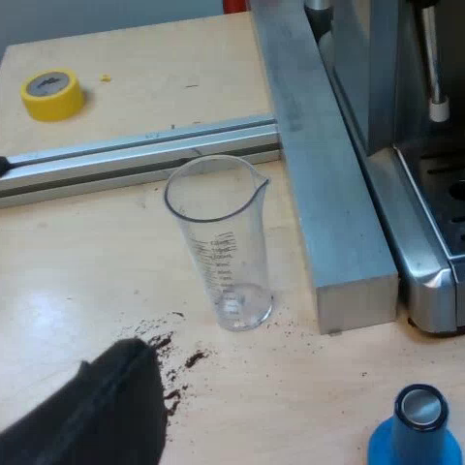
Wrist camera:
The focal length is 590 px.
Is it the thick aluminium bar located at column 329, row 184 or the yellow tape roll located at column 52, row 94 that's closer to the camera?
That's the thick aluminium bar.
